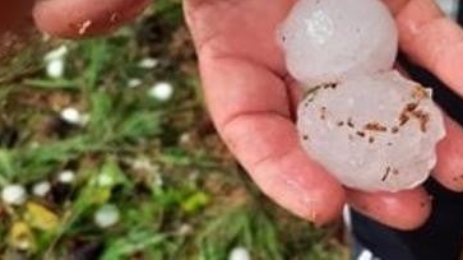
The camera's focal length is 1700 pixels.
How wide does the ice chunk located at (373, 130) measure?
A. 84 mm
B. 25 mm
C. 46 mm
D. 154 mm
C
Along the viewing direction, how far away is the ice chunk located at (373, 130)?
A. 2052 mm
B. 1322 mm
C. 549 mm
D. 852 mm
C
